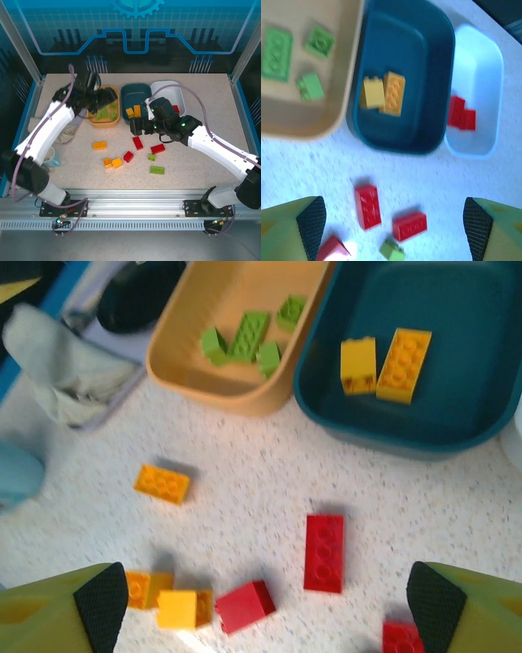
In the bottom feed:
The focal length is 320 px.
**Along the hand's own axes, what displacement gets it to the yellow block at [178, 608]?**
left: 7.7 centimeters, then down: 17.2 centimeters, then forward: 12.7 centimeters

**Tell me the end-effector-frame translation to the tilted red block at [242, 605].**
left: 1.8 centimeters, then down: 15.5 centimeters, then forward: 11.7 centimeters

**State the lateral offset of the loose orange brick at [163, 484] with respect to the gripper tips.**
left: 10.8 centimeters

**Along the tool's pointing axis, how far past the tip is the long red brick at [324, 553]?**
roughly 13.8 centimeters

**The long red brick at [324, 553] sits on which side of the fingers, left or right?**
right

**Teleop check — nudging the hand 13 centimeters forward, would it still be short of the loose orange brick at [163, 484]?**
yes

